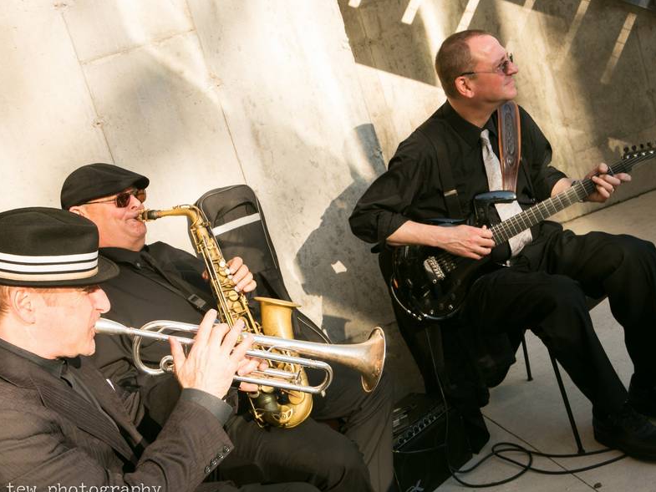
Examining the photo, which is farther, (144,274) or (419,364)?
(419,364)

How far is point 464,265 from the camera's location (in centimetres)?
320

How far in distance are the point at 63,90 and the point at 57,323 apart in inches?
65.4

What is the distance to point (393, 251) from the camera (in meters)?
3.35

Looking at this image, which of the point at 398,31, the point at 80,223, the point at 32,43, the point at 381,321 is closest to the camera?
the point at 80,223

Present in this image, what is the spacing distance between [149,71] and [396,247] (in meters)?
1.33

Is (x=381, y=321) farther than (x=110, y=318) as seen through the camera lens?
Yes

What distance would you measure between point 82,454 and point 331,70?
91.8 inches

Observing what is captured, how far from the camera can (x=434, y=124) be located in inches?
133

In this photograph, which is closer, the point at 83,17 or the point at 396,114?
the point at 83,17

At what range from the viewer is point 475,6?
5.67 metres

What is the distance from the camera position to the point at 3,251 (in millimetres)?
1936

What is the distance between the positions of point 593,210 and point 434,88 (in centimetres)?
165

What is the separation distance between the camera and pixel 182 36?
350cm

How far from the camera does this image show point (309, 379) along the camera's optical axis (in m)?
3.09

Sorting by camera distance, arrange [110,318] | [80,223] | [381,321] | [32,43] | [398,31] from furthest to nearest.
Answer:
[398,31] → [381,321] → [32,43] → [110,318] → [80,223]

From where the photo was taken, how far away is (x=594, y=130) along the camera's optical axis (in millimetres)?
6051

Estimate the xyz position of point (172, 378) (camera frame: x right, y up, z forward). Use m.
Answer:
(-0.47, -0.40, 2.40)

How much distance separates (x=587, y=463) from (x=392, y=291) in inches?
40.1

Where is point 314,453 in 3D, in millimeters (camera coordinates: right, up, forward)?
(-41, -643, 2439)

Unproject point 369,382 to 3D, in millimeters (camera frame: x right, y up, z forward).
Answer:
(135, -441, 2559)

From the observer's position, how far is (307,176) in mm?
3695

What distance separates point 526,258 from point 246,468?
4.94ft
